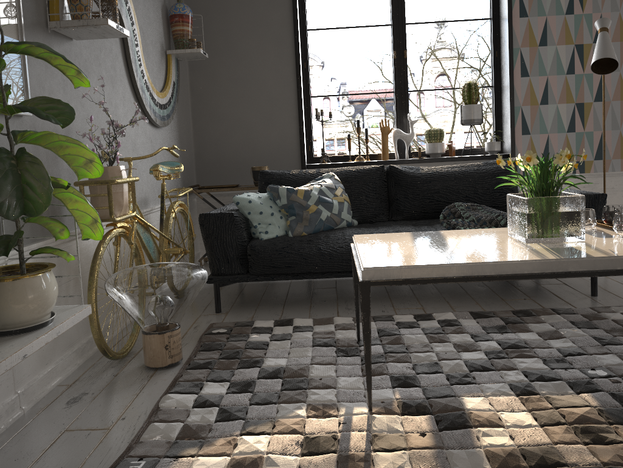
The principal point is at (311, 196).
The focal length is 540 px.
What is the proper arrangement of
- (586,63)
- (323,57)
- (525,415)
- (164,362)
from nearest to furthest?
(525,415), (164,362), (586,63), (323,57)

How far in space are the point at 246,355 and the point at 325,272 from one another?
2.71 ft

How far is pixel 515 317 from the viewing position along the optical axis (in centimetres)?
269

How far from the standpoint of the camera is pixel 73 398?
2071mm

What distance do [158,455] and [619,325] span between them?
211cm

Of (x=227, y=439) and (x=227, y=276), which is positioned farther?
(x=227, y=276)

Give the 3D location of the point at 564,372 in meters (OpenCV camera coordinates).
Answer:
(0.95, 0.66, 2.02)

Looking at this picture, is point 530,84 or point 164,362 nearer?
point 164,362

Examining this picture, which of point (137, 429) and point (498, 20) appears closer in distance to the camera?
point (137, 429)

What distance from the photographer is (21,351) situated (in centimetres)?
150

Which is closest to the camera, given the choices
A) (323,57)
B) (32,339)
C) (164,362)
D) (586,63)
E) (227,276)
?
(32,339)

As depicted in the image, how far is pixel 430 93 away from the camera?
34939 mm

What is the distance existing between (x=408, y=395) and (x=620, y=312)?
4.75 ft

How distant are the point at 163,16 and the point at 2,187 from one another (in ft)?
9.35

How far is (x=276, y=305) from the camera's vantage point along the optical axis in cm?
320

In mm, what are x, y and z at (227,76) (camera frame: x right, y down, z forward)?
(-726, -1038, 4639)

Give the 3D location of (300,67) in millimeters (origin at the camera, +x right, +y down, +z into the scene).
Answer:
(-96, -1097, 4576)

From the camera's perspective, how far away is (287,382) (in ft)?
6.78

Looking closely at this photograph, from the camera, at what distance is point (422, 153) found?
4.83 metres

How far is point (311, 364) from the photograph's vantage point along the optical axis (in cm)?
222

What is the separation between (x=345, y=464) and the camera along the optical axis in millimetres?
1499

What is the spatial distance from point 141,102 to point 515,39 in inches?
122

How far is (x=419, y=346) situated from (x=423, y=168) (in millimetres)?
1556
